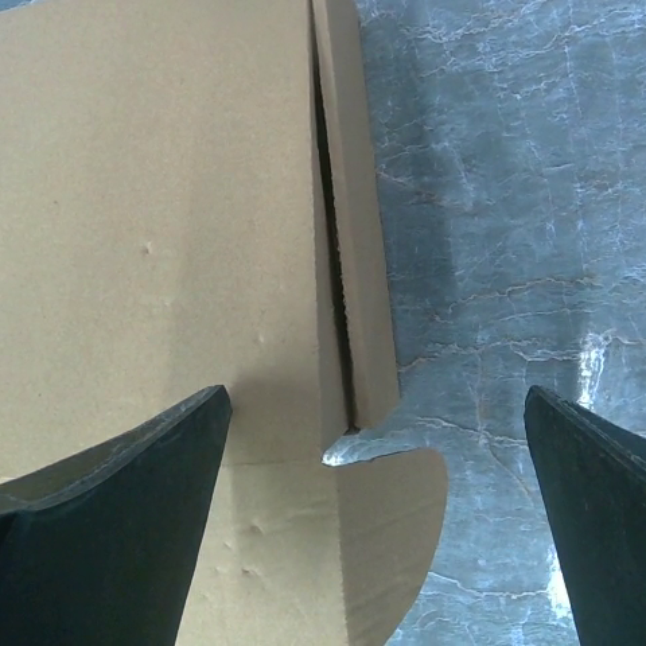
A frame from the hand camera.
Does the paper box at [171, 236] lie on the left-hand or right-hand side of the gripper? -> left
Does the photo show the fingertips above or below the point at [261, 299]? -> below
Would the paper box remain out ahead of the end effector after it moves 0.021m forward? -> yes
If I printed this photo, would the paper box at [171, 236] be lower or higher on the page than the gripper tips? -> higher
